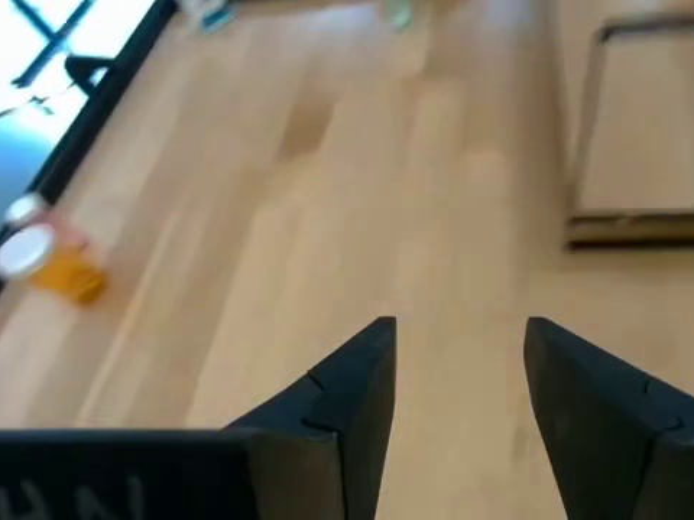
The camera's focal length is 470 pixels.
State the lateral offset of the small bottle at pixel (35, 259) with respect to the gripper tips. 309 millimetres to the left
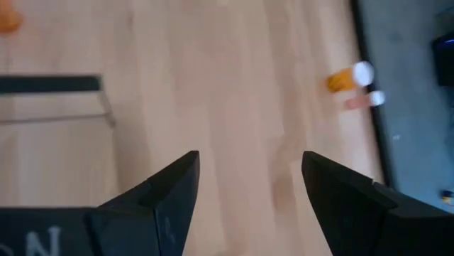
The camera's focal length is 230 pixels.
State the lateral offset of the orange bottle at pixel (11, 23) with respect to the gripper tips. 263 millimetres to the left
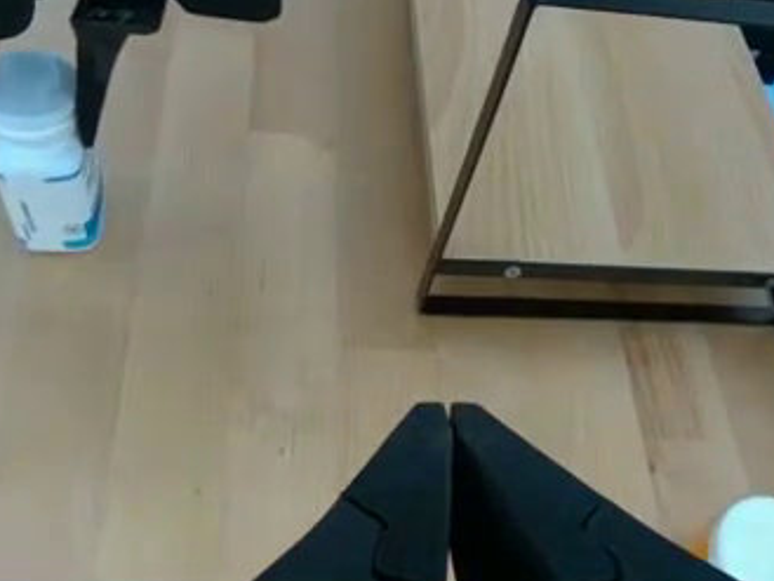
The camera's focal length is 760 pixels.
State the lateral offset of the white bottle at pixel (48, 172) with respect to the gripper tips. 147 millimetres to the left
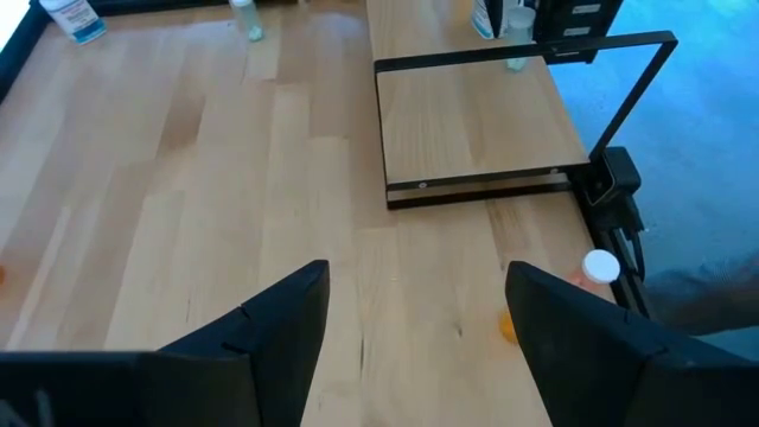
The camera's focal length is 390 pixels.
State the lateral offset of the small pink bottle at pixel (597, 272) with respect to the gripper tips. 156 millimetres to the right
